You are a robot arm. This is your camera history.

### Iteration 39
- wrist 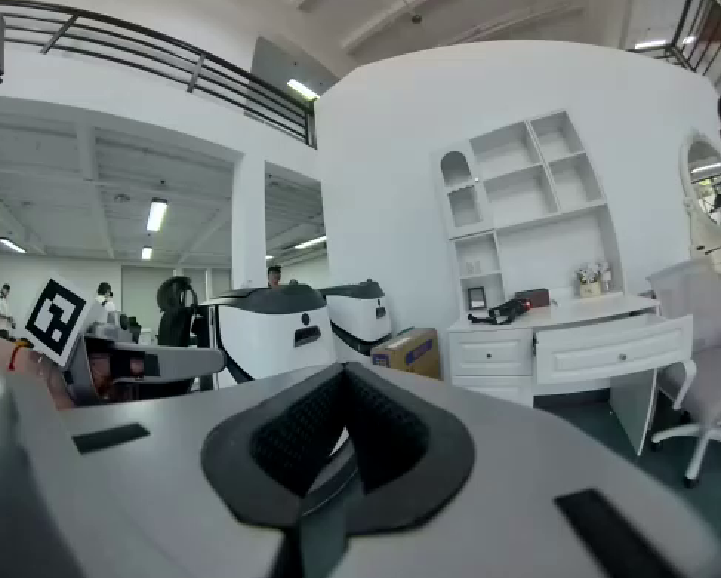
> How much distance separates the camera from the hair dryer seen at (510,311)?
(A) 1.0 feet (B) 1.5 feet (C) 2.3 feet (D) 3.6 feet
(D) 3.6 feet
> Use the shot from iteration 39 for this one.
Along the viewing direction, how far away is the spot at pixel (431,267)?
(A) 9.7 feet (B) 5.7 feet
(B) 5.7 feet
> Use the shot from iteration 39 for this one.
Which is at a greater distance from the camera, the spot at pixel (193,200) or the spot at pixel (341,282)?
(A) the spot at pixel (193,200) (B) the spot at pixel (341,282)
(A) the spot at pixel (193,200)

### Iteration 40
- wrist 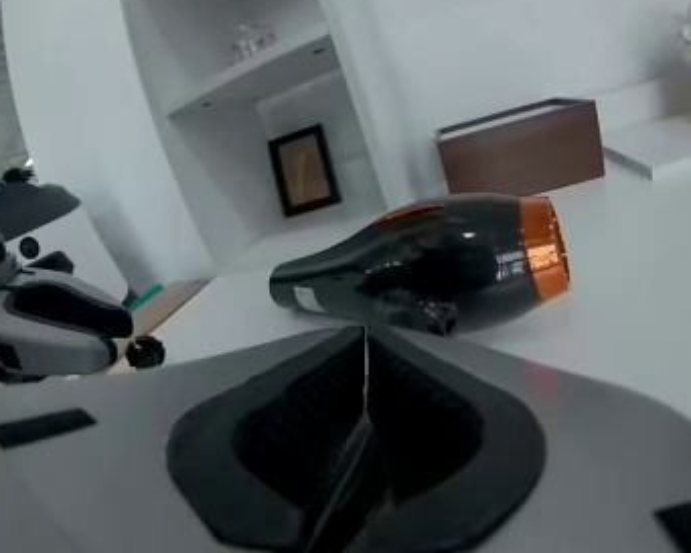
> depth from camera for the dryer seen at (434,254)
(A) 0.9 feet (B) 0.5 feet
(B) 0.5 feet
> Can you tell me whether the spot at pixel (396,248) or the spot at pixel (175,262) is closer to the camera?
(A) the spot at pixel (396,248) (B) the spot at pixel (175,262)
(A) the spot at pixel (396,248)
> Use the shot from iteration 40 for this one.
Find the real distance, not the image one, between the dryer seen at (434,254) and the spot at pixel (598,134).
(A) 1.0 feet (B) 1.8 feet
(A) 1.0 feet
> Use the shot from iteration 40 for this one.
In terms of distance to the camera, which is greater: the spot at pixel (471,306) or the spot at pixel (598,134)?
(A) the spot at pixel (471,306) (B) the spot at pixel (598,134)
(B) the spot at pixel (598,134)
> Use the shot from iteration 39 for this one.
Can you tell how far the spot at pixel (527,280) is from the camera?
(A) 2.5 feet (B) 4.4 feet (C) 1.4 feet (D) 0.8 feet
(B) 4.4 feet
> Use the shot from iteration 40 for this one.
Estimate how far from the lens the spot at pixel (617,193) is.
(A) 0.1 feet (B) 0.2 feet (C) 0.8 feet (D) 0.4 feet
(C) 0.8 feet
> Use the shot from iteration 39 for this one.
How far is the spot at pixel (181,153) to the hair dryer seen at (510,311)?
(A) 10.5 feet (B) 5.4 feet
(A) 10.5 feet
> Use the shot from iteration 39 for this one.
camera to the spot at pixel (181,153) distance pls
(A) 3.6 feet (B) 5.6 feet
(B) 5.6 feet
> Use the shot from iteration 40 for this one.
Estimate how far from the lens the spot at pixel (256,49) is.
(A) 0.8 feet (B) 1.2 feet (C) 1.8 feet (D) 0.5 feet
(B) 1.2 feet
